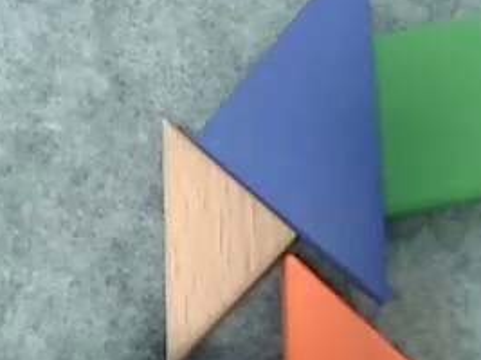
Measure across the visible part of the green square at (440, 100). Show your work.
True size: about 3.2 cm
Edge pixels: (426, 24), (461, 204)
Size in the image = sqrt((461 - 426)^2 + (204 - 24)^2) = 183 px
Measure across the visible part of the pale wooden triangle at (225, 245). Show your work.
True size: about 2.1 cm
Edge pixels: (164, 246), (292, 244)
Size in the image = sqrt((292 - 164)^2 + (246 - 244)^2) = 128 px
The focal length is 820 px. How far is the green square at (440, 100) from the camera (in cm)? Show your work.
Depth = focal length * true size / size in the image = 820 * 3.2 / 183 = 14.3 cm
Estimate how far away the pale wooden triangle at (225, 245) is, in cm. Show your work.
Depth = focal length * true size / size in the image = 820 * 2.1 / 128 = 13.5 cm
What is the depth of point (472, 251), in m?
0.148
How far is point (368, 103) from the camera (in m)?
0.135
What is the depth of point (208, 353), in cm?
14.2
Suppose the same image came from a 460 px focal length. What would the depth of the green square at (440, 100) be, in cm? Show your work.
Depth = focal length * true size / size in the image = 460 * 3.2 / 183 = 8.0 cm
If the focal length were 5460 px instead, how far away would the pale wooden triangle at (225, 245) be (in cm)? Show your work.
Depth = focal length * true size / size in the image = 5460 * 2.1 / 128 = 89.6 cm
